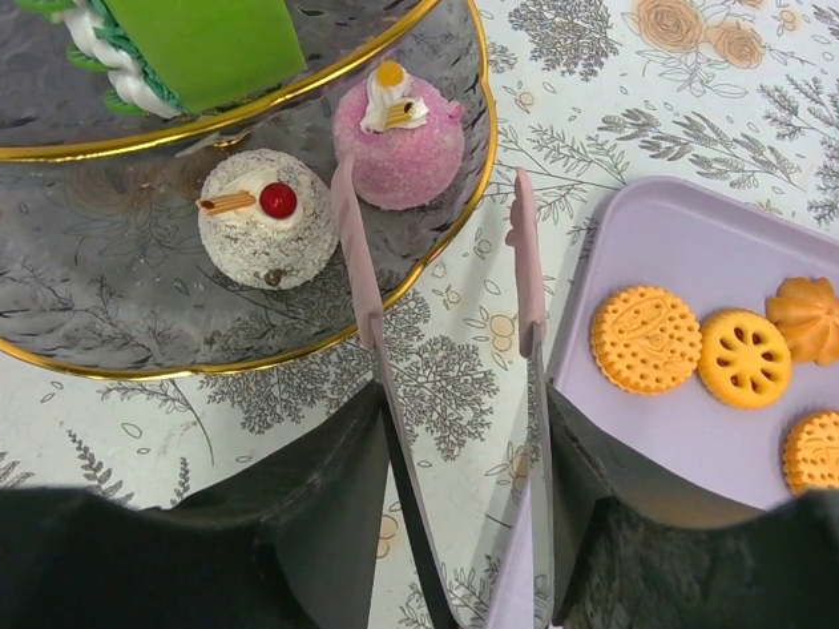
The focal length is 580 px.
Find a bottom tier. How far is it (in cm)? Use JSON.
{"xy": [55, 285], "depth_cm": 22.7}
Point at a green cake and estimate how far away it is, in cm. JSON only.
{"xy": [206, 45], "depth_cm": 11.0}
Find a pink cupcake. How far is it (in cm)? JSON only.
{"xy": [398, 123], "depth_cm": 21.7}
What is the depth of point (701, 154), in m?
0.291
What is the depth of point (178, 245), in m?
0.238
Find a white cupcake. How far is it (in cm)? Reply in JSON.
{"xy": [258, 233], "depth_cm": 21.3}
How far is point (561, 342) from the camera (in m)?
0.254
